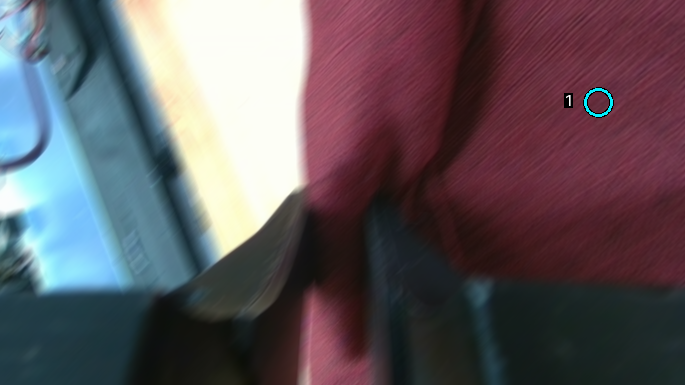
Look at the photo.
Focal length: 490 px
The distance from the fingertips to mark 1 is 3.1 in.
